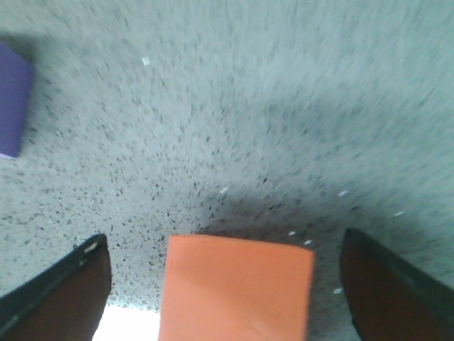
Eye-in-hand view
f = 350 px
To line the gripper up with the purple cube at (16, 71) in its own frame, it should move 0.124 metres left and 0.048 metres up.
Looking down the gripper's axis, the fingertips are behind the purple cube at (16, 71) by 0.111 metres.
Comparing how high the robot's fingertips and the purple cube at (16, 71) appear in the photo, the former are lower.
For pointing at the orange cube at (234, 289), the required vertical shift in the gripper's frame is down.
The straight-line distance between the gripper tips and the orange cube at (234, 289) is 0.029 metres.
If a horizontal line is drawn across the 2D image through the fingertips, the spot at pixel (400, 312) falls below it.
